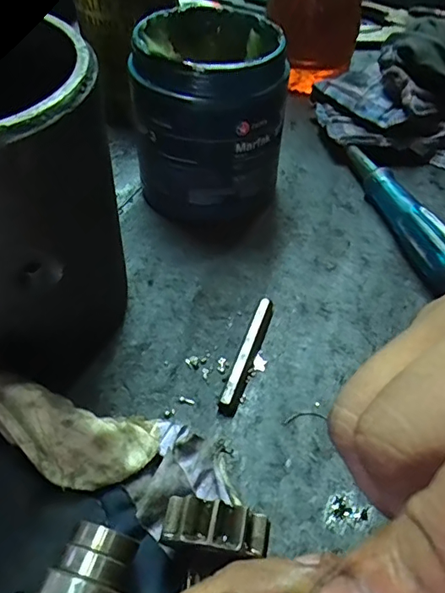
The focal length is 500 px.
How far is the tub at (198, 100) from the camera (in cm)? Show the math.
Edge pixels: (208, 4), (208, 224)
Real span ≈ 13.6 cm
Span in pixels = 224 − 4 = 220 px
Depth = focal length × real span ÷ span in pixels = 500 × 13.6 ÷ 220 = 30.9 cm
